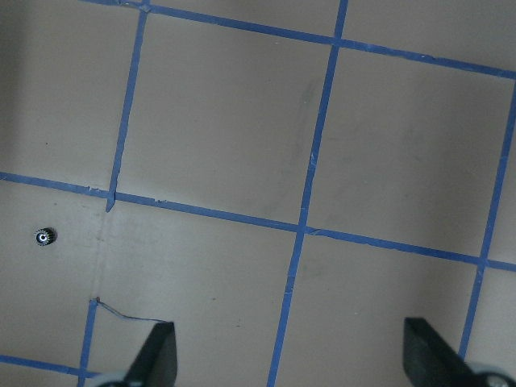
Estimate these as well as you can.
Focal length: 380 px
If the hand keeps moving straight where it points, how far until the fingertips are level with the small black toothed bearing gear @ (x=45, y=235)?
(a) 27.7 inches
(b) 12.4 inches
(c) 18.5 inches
b
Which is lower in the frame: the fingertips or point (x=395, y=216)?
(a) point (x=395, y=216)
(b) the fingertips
b
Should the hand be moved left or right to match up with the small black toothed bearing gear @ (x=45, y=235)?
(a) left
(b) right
a
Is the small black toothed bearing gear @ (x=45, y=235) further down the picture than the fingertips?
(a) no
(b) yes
a
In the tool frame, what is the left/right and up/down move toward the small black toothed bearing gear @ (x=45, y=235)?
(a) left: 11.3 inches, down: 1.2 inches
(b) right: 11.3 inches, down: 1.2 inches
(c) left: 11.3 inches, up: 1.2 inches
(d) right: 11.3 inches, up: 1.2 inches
a
